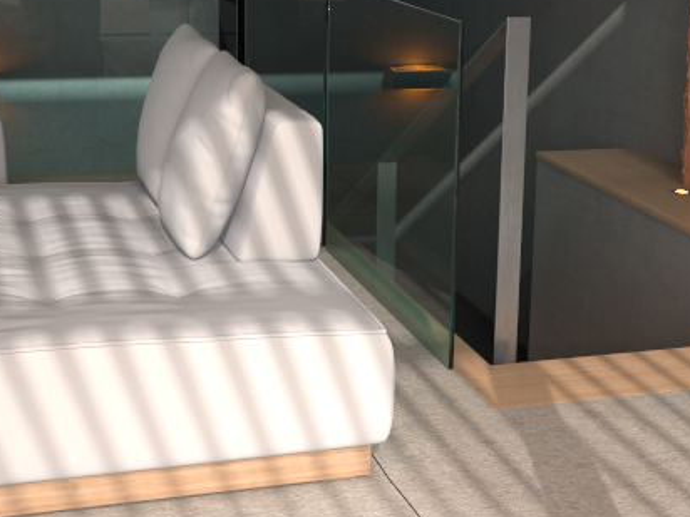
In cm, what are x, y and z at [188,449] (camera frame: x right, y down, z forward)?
(-34, 41, 325)

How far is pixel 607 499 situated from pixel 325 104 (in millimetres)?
2354

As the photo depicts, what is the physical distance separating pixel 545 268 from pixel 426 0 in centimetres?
367

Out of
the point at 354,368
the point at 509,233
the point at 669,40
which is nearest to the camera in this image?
the point at 354,368

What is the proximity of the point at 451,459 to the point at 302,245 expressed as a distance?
69cm

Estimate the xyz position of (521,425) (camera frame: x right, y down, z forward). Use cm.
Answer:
(45, 43, 377)

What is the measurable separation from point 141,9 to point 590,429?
3.41 metres

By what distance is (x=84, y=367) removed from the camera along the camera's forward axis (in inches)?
123

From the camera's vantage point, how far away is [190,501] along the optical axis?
333cm

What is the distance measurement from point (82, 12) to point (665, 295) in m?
2.73

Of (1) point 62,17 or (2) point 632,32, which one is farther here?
(2) point 632,32

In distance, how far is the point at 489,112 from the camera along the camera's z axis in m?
9.32

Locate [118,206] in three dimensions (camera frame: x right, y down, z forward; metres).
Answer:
(-0.66, -0.15, 4.36)

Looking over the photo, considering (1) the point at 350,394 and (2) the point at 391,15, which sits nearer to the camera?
(1) the point at 350,394

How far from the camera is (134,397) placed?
3.18 metres

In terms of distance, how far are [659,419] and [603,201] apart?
282 cm

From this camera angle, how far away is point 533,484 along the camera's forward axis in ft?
11.2

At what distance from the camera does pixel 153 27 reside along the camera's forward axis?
644 cm

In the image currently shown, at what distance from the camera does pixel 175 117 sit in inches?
166

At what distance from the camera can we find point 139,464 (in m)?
3.23

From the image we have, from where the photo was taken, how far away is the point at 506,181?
165 inches

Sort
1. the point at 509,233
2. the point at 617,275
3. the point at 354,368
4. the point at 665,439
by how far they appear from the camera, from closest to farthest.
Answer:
the point at 354,368
the point at 665,439
the point at 509,233
the point at 617,275

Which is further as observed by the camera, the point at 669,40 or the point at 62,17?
the point at 669,40
